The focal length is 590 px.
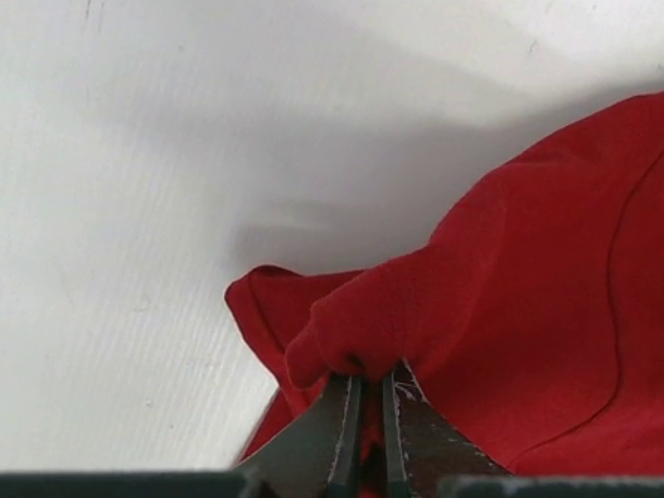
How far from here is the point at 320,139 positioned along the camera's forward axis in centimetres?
22.2

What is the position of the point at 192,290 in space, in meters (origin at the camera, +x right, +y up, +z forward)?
(-0.054, -0.017, 0.234)

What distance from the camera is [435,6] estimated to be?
21.2 cm

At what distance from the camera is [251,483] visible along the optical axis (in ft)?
0.117

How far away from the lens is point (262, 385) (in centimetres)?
24.3

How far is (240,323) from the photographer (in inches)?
8.93

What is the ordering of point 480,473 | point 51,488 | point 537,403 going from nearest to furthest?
point 51,488, point 480,473, point 537,403

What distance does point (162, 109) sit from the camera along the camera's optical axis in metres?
0.220

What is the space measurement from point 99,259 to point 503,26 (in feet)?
0.568

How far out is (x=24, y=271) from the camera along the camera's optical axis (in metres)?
0.232

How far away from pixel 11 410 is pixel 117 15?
16.0 centimetres

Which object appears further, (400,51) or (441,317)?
(400,51)

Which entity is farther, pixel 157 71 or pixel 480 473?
pixel 157 71

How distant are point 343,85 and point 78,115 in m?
0.095

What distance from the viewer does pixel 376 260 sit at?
0.232m

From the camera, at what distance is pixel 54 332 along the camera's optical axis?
0.237 meters

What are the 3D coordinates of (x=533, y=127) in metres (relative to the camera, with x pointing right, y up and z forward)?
(0.076, 0.046, 0.221)

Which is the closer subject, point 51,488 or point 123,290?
point 51,488

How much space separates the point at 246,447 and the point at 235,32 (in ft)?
0.536

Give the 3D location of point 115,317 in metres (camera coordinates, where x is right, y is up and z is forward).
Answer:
(-0.085, -0.027, 0.236)

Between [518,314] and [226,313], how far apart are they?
0.370 ft

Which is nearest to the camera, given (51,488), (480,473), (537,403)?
(51,488)

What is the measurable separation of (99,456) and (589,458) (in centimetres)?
20.5
